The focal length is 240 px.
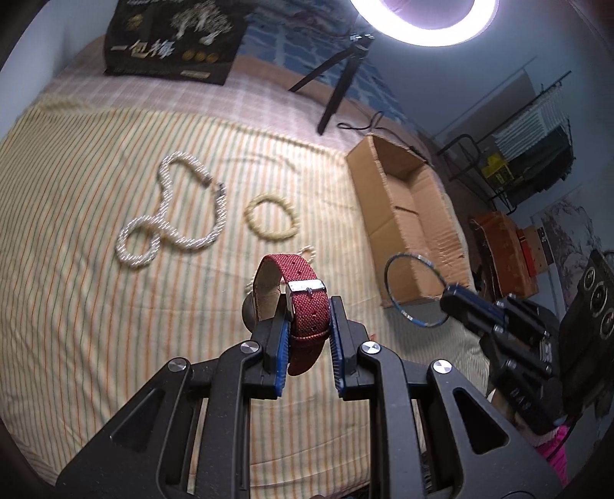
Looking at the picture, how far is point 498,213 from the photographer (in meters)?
1.321

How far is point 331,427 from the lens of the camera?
0.191 metres

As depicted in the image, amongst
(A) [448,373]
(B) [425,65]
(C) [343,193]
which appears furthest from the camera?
(B) [425,65]

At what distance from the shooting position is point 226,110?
0.293 m

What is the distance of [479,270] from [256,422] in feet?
4.241

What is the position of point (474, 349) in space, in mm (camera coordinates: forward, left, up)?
(373, -355, -229)

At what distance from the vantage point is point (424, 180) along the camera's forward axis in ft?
1.351

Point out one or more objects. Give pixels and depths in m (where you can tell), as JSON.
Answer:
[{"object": "black printed bag", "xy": [172, 38]}, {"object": "red woven watch strap", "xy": [303, 303], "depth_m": 0.100}, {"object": "blue bangle", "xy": [395, 303]}, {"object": "white pearl necklace", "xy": [169, 227]}, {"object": "cream bead bracelet", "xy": [272, 218]}, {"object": "striped bedspread", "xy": [96, 326]}]

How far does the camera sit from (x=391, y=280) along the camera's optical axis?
0.274m

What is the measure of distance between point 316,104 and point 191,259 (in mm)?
396

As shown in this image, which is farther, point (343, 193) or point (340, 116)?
point (340, 116)

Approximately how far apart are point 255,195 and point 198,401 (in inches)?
8.93

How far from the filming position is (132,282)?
0.524 feet

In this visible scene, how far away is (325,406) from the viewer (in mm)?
199

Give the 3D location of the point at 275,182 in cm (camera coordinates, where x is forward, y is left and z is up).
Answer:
(28.2, 4.0, 7.4)

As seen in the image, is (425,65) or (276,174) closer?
(276,174)

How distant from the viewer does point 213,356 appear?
174mm

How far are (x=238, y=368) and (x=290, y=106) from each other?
42.2 centimetres
